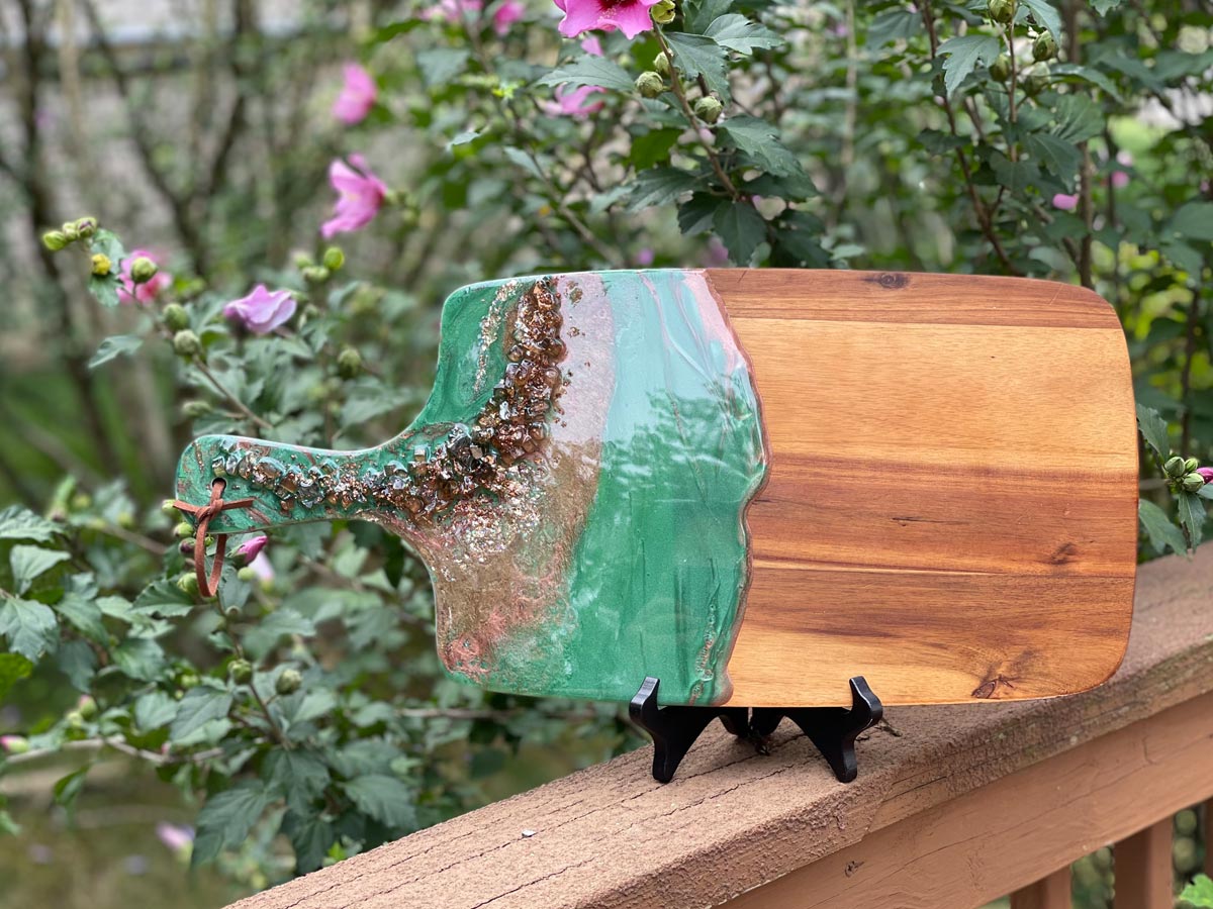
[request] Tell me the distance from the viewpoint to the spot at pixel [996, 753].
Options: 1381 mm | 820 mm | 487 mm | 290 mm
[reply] 820 mm
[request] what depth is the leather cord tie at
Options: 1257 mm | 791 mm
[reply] 791 mm
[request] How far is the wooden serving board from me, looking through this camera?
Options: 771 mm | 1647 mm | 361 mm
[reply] 771 mm
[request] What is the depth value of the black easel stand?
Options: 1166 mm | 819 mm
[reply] 819 mm
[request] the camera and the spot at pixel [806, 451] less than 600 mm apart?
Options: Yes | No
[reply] No
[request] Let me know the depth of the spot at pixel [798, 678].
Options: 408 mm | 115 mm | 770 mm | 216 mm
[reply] 770 mm
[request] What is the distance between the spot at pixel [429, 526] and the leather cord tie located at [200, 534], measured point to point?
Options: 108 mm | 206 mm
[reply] 108 mm
